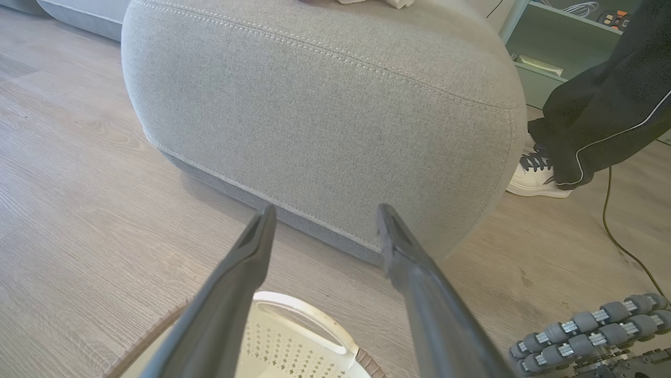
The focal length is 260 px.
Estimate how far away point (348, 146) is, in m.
0.278
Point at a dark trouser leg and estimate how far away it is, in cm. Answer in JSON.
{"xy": [606, 111], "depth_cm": 55.2}
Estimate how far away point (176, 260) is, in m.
0.404
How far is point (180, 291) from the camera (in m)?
0.371
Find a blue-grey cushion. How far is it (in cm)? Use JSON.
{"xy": [343, 106], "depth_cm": 26.2}
